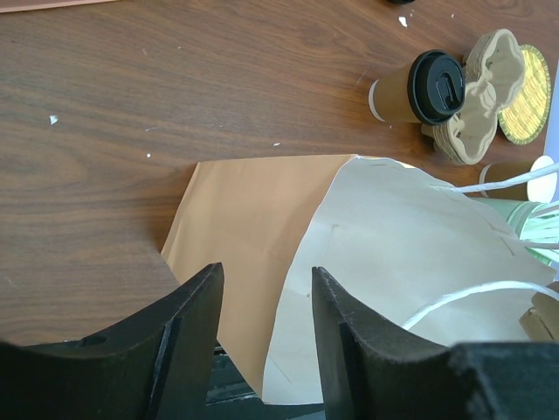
<question>If I drew a straight line from pixel x=8, y=274 to pixel x=220, y=152, how long would it be? I need it in cm. Roughly is fine.</question>
<answer>24cm</answer>
<question>Pixel x=290, y=255 — depth? I need it in cm. Roughly is fine.</question>
<answer>15cm</answer>
<question>Find out if pixel x=8, y=274 is farther than 10cm from the camera
Answer yes or no.</question>
<answer>yes</answer>
<question>How far is pixel x=284, y=166 from pixel x=341, y=91? I need it in cm. Roughly is fine.</question>
<answer>31cm</answer>
<question>is pixel x=220, y=152 closer than 20cm to the camera
Answer yes or no.</question>
<answer>no</answer>
<question>dist pixel x=57, y=327 to pixel x=290, y=255? I need it in cm. Roughly is fine.</question>
<answer>31cm</answer>
